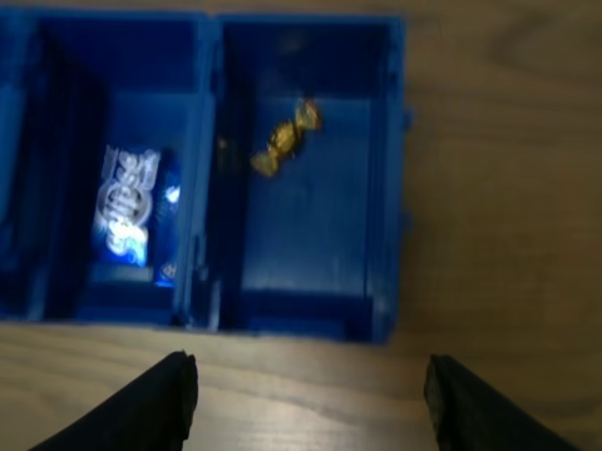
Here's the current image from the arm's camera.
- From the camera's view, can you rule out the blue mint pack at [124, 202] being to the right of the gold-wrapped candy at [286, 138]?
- Yes
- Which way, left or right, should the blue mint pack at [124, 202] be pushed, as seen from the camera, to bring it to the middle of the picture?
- Right
